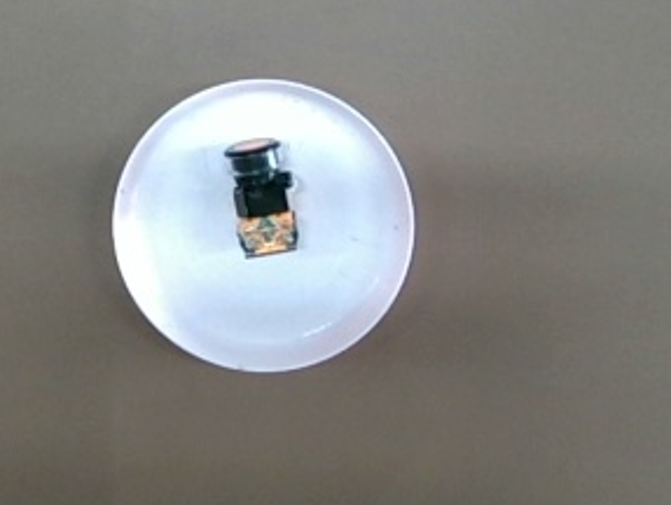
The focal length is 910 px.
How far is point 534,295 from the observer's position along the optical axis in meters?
0.594

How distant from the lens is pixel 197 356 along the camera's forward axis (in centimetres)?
59.4

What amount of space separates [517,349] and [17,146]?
34.6 centimetres

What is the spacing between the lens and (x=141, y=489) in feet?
2.024

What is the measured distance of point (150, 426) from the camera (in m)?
0.605

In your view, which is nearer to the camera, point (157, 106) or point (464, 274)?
point (157, 106)

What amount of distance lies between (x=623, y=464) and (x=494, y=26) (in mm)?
303

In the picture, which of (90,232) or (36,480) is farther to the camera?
(36,480)

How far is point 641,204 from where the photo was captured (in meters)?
0.583

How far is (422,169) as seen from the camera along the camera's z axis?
57.0 cm

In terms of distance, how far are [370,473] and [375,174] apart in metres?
0.206

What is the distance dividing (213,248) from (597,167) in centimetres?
24.4

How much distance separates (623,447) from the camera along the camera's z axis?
62.5cm

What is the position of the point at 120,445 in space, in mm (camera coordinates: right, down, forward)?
(-146, 130, 608)

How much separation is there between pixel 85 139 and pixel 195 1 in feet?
0.360

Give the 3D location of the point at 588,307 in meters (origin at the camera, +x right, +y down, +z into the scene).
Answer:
(0.160, 0.035, 0.598)

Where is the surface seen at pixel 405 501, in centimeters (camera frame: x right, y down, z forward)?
(4.6, 16.8, 62.7)

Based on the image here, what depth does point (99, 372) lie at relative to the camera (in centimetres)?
59.4

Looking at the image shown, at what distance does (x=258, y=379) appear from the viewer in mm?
601

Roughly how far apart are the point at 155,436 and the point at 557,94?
0.341 meters

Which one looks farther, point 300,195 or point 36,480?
point 36,480
